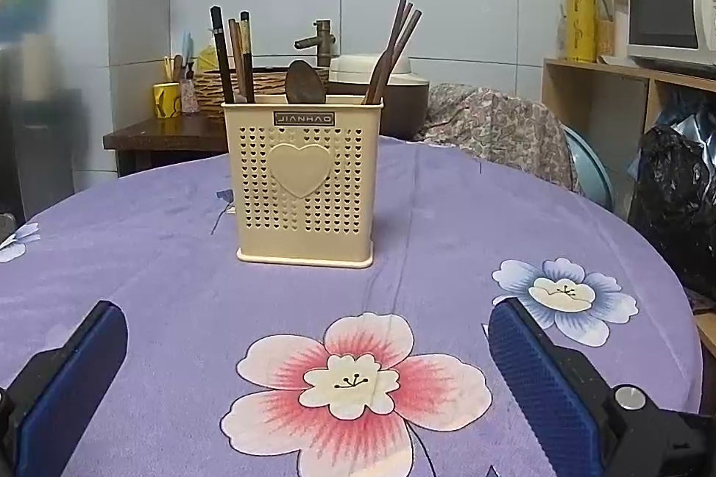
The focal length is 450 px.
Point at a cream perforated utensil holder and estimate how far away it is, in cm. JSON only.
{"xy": [304, 162], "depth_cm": 39.8}
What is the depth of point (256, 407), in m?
0.248
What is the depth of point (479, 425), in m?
0.222
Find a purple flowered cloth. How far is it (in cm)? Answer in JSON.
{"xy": [307, 461], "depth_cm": 20.7}
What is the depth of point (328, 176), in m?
0.401
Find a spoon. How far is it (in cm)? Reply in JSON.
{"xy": [304, 86], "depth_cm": 41.6}
